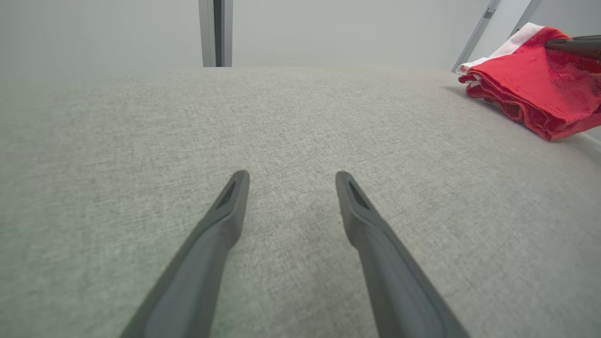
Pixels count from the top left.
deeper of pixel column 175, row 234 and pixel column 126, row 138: Pixel column 126, row 138
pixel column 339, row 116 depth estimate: 19.3 cm
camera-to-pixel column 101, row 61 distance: 42.7 cm
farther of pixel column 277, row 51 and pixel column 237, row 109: Pixel column 277, row 51
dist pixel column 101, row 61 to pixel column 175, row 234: 52.2 cm
